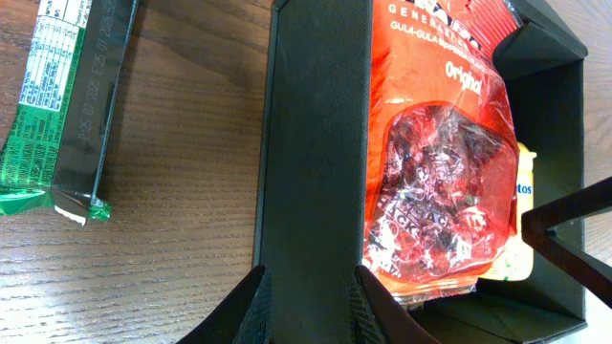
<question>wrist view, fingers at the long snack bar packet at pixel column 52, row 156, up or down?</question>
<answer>up</answer>
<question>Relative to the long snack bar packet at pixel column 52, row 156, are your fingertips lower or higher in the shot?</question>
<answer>lower</answer>
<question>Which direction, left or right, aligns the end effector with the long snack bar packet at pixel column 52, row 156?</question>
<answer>left</answer>
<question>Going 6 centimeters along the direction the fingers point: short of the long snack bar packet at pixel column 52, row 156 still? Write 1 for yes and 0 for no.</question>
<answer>0</answer>
